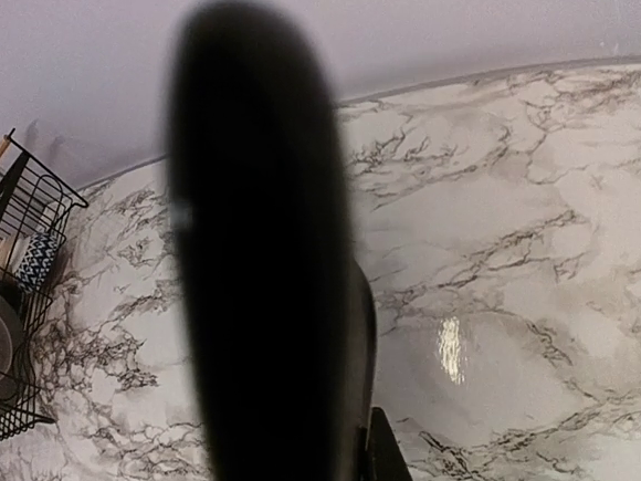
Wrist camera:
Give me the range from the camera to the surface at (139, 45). 387 millimetres
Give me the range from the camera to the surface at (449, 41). 349 millimetres
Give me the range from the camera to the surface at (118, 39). 376 millimetres
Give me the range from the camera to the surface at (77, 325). 442 millimetres
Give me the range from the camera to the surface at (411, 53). 371 millimetres
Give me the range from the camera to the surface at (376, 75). 403 millimetres
